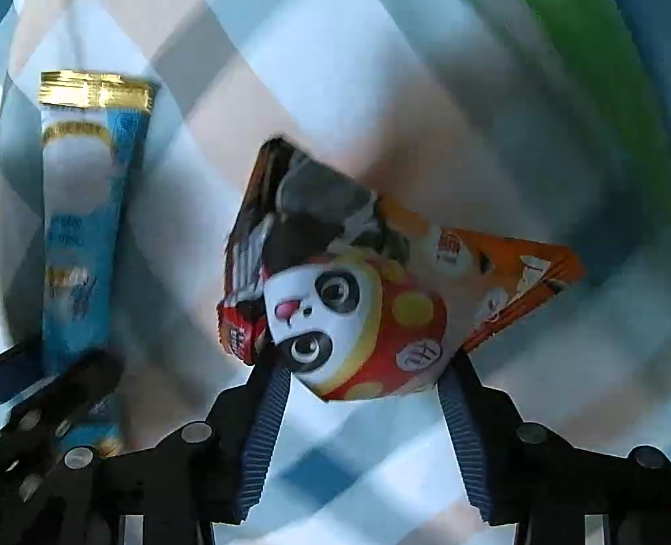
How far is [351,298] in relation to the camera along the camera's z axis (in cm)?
9.6

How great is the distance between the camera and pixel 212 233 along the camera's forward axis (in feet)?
0.51

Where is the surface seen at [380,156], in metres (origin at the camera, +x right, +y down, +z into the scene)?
(0.016, -0.040, 0.139)

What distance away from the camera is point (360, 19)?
12.5 cm

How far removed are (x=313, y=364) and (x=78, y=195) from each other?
0.406ft

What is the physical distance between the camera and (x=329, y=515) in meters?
0.18

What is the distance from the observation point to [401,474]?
0.17 m

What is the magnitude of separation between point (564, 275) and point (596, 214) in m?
0.05

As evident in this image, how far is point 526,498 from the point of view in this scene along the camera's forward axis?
0.197 ft

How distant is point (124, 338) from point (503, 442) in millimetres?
168

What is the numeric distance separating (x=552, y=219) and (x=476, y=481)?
0.10 metres

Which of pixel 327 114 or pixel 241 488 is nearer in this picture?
pixel 241 488

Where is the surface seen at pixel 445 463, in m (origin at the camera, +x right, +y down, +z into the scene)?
(0.049, 0.088, 0.168)

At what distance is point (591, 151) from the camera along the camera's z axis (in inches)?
5.08

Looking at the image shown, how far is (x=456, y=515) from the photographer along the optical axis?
6.91 inches

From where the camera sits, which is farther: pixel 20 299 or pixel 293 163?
pixel 20 299

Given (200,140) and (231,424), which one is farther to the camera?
(200,140)

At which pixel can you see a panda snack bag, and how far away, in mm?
[359, 309], 96 mm
